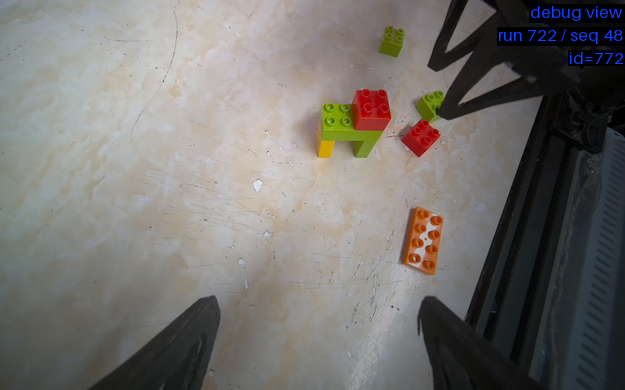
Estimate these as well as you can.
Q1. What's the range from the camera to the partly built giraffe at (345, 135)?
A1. 0.231 metres

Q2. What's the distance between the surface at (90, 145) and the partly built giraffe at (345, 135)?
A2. 0.293 metres

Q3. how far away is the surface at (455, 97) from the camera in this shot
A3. 0.178 metres

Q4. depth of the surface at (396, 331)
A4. 0.216 metres

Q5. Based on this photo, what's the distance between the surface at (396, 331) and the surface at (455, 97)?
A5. 0.208 metres

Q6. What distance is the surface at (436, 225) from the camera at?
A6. 0.247 metres

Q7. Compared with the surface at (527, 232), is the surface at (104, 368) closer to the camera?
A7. yes

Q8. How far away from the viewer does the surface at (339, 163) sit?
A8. 0.273 metres

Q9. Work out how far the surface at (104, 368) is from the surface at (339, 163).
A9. 0.288 metres

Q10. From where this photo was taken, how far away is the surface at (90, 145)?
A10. 0.252 metres

